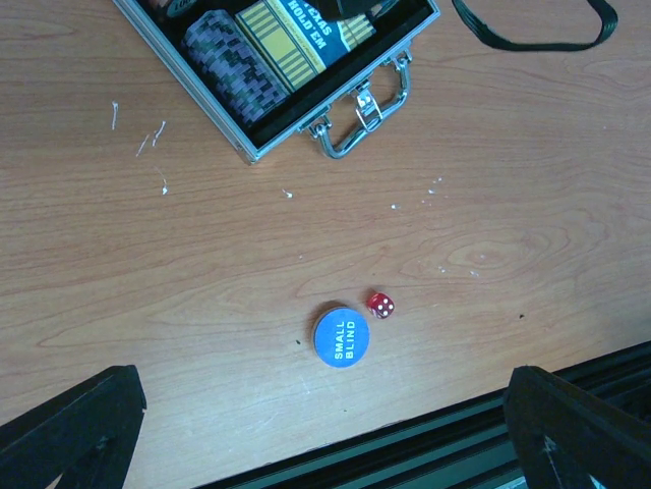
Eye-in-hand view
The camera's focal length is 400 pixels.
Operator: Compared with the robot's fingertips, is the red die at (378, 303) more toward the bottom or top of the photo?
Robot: top
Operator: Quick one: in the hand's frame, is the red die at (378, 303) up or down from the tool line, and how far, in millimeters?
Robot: down 110 mm
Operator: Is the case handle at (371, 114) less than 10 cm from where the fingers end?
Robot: no
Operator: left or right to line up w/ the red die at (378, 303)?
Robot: right
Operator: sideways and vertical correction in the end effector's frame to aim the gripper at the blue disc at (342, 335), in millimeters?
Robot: right 14 mm, then down 125 mm
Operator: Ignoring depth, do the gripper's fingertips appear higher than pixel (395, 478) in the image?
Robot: yes
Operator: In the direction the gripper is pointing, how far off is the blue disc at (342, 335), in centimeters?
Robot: 18.4 cm
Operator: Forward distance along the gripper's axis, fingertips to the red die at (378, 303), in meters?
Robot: 0.209 m
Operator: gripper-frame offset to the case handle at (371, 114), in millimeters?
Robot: right 38 mm, then up 33 mm, then forward 266 mm
